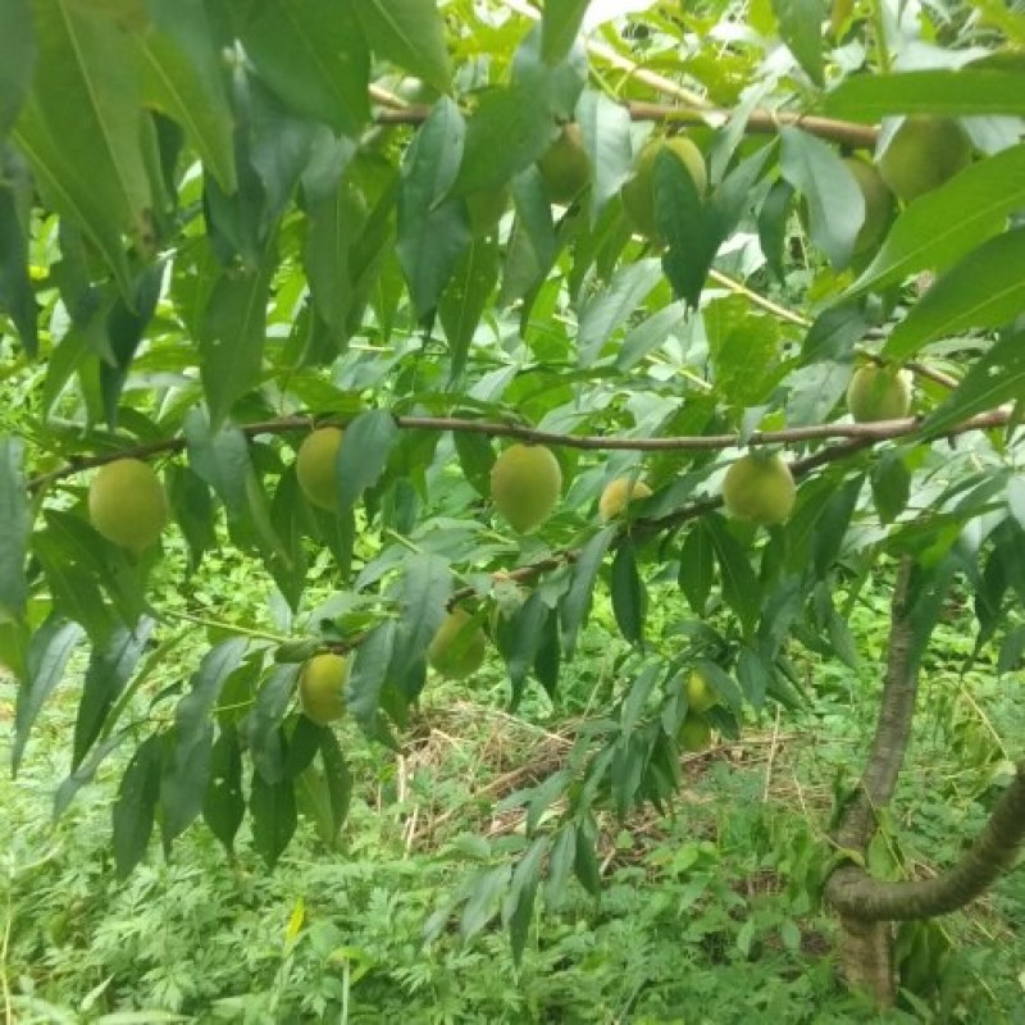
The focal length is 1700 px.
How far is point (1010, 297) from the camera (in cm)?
80.0
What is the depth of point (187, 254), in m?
1.036
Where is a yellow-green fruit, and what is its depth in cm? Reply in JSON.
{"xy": [646, 181], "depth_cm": 98.0}
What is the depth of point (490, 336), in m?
1.629
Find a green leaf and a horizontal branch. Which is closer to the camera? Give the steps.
Green leaf: pixel (428, 206), depth: about 87.9 cm
Horizontal branch: pixel (582, 440), depth: about 127.1 cm
Compare the depths: 87.9 < 127.1
Answer: green leaf
